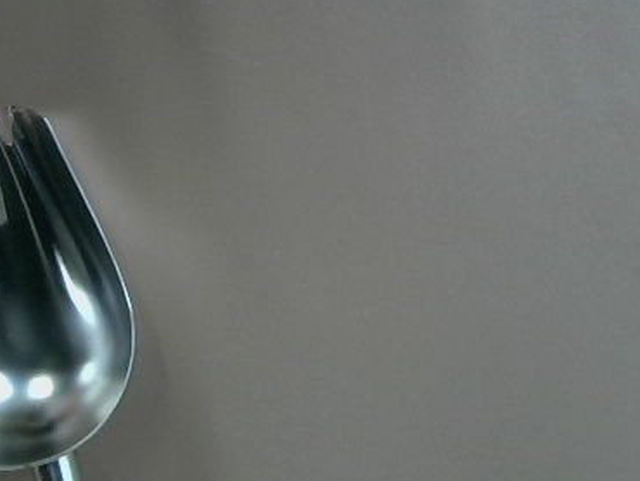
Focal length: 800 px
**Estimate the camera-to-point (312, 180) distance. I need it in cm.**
35.7cm

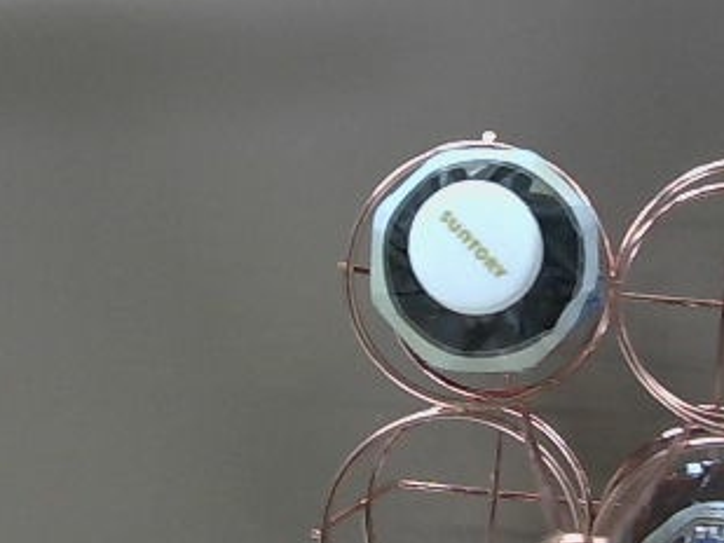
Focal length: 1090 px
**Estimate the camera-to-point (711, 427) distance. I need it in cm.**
39.3cm

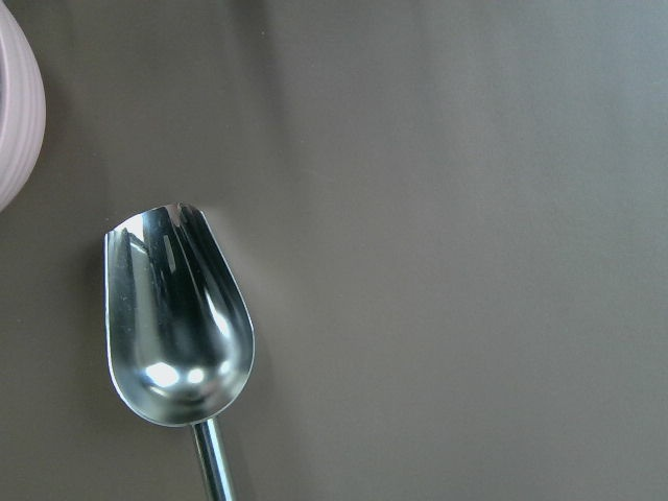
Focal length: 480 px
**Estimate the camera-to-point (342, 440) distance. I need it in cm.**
36.0cm

